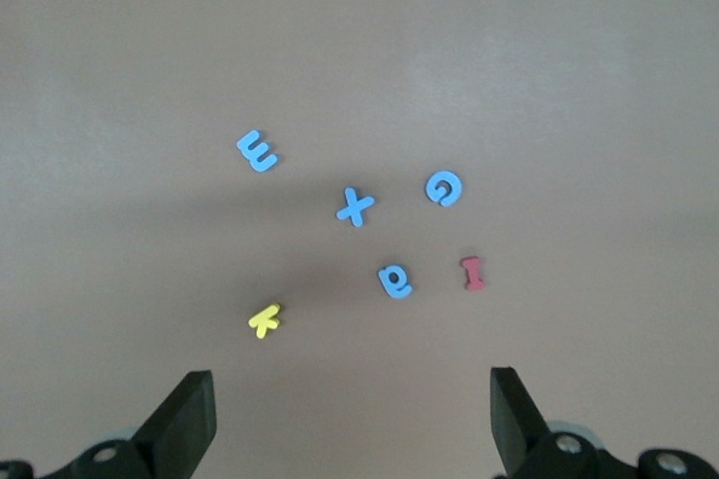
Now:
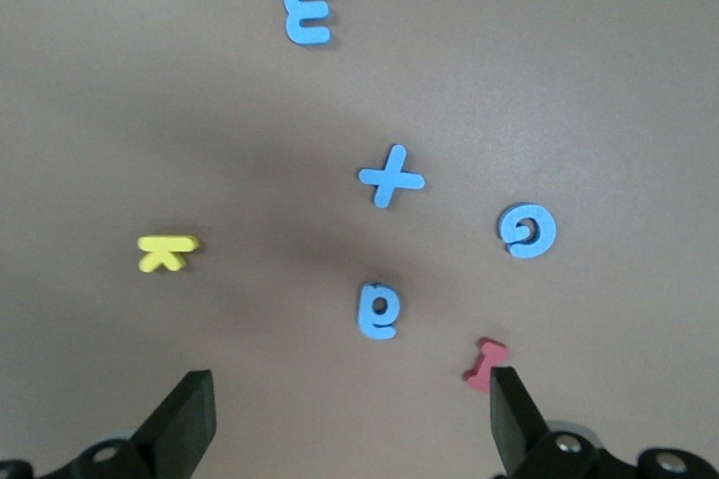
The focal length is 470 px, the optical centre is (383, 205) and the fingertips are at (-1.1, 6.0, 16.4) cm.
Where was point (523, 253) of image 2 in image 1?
[449, 201]
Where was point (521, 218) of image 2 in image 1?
[435, 184]
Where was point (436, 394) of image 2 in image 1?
[457, 307]
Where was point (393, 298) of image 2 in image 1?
[398, 269]
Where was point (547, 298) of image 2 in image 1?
[481, 216]
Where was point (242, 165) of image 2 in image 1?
[275, 249]
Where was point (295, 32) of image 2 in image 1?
[258, 166]
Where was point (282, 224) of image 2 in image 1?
[315, 267]
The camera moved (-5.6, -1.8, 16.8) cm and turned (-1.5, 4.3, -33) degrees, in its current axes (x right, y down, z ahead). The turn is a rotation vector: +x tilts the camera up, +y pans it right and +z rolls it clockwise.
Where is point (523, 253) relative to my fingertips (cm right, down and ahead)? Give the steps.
Same point in image 1: (449, 201)
Lens distortion: small
Without the rotation = (449, 201) rotated by (1.5, -4.3, 33) degrees = (410, 216)
Parallax in x = 410 - 523 = -113 px
Pixels from centre = 410 - 383 = 27 px
Depth = (focal length * move right - pixels from centre * move ahead) / parallax = (470 * (-5.6) - 27 * 16.8) / (-113) = (-2632 - 453.6) / (-113) = -3085.6 / (-113) = 27.3 cm
Right of the camera = (x - centre x) * depth / focal length = (523 - 383) * 27.3 / 470 = 8.1 cm
Down from the camera = (y - centre y) * depth / focal length = (253 - 205) * 27.3 / 470 = 2.8 cm
Offset = (right, down, depth) - fingertips = (8.1, 2.8, 27.3) - (-1.1, 6.0, 16.4) = (9.2, -3.2, 10.9) cm
Would the fingertips close on that exact spot? no
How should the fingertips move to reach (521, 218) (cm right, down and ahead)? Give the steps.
Same point in image 1: (435, 184)
Lens distortion: small
Without the rotation = (435, 184) rotated by (1.5, -4.3, 33) degrees = (408, 194)
Parallax in x = 408 - 521 = -113 px
Pixels from centre = 408 - 383 = 25 px
Depth = (focal length * move right - pixels from centre * move ahead) / parallax = (470 * (-5.6) - 25 * 16.8) / (-113) = (-2632 - 420) / (-113) = -3052 / (-113) = 27.0 cm
Right of the camera = (x - centre x) * depth / focal length = (521 - 383) * 27.0 / 470 = 7.9 cm
Down from the camera = (y - centre y) * depth / focal length = (218 - 205) * 27.0 / 470 = 0.7 cm
Offset = (right, down, depth) - fingertips = (7.9, 0.7, 27.0) - (-1.1, 6.0, 16.4) = (9.0, -5.3, 10.6) cm
Would the fingertips close on that exact spot? no
